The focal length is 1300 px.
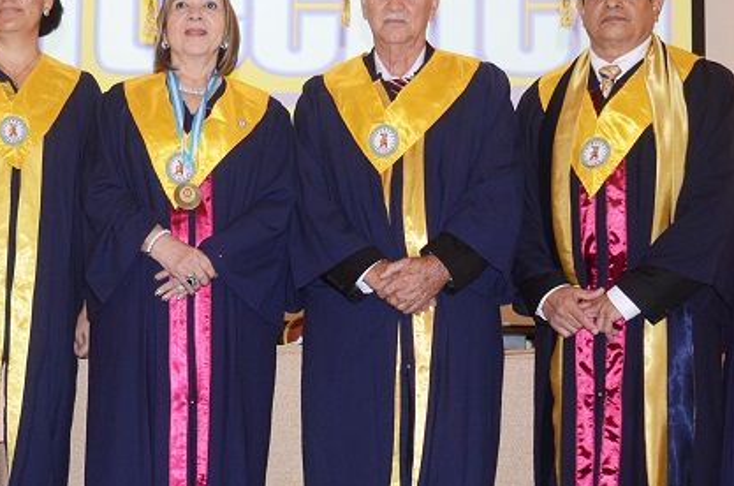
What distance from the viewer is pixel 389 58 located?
130 inches

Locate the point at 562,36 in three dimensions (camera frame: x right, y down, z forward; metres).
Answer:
(0.79, -0.85, 5.52)

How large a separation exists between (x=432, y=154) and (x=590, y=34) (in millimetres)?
501

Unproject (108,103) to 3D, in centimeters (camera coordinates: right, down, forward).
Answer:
(-65, -35, 321)

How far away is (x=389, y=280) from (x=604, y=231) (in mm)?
544

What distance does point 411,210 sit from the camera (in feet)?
10.5

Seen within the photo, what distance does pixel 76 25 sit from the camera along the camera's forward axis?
5.44 metres

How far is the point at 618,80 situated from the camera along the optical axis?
10.8 ft

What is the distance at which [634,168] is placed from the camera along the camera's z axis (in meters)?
3.22

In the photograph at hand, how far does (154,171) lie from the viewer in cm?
312

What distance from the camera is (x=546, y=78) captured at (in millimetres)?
3489

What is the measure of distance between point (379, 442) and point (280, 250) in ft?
1.69

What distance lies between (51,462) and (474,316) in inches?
42.1

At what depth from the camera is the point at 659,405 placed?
124 inches

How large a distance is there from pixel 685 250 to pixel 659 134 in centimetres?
30

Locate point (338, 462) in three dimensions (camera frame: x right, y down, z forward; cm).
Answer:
(-7, 52, 309)

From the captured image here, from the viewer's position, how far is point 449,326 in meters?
3.14

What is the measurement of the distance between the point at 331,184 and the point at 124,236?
544 mm
